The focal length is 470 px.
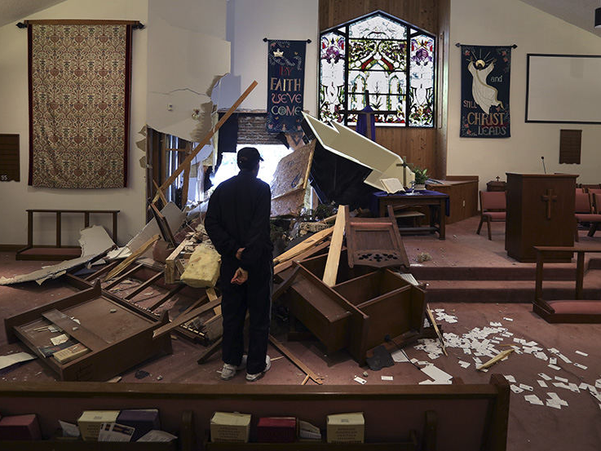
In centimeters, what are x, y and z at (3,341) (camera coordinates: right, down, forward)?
(-252, 99, 397)

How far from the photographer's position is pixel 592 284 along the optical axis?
16.8 feet

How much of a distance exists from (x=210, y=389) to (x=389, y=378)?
2.11m

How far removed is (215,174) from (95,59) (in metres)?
3.07

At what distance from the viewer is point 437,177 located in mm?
10580

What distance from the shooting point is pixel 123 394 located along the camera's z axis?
1533mm

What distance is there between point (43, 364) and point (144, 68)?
17.4 feet

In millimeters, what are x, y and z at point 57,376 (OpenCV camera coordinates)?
(-1731, 1075, 3326)

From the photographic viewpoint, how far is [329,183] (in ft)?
23.1

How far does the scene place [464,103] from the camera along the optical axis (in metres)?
9.96

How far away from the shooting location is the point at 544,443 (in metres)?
2.57

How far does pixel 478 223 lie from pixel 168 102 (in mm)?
5937

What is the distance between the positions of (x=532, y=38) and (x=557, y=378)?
890 cm

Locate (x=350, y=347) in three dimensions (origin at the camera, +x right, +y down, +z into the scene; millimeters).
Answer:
(389, 951, 3643)

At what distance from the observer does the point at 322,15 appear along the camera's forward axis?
1030cm

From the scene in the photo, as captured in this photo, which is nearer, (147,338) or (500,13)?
(147,338)

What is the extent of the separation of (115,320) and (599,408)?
11.7 ft

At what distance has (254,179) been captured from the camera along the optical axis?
10.3 ft

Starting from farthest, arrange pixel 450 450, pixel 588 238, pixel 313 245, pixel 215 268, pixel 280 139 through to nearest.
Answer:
pixel 280 139 → pixel 588 238 → pixel 313 245 → pixel 215 268 → pixel 450 450

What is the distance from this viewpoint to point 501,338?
406 cm

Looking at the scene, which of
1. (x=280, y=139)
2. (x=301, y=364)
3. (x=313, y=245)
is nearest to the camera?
(x=301, y=364)

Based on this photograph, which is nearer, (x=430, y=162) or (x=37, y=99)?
(x=37, y=99)

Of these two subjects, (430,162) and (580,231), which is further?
(430,162)
